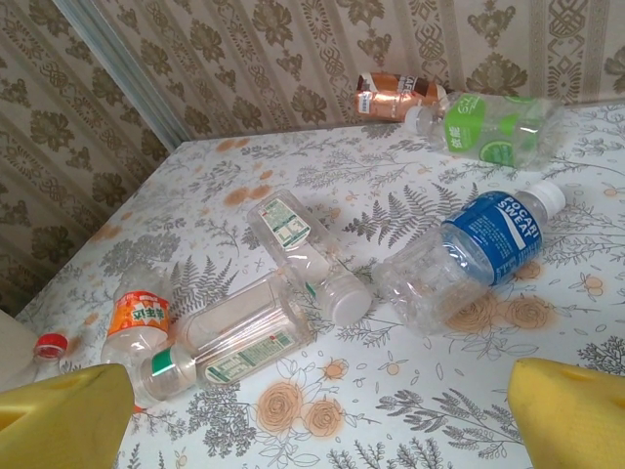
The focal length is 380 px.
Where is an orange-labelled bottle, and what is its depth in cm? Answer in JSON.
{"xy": [142, 318], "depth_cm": 38.0}
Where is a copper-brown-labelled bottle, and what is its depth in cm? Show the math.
Pixel: (395, 95)
Endpoints: (397, 121), (402, 76)
Size in pixels = sqrt((402 - 397)^2 + (121 - 76)^2) = 45 px
Actual size ≈ 5.5 cm
Distance = focal length * actual size / size in pixels = 380 * 5.5 / 45 = 46.4 cm
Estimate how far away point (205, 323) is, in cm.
32.1
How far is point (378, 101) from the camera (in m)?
0.487
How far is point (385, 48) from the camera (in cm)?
49.3
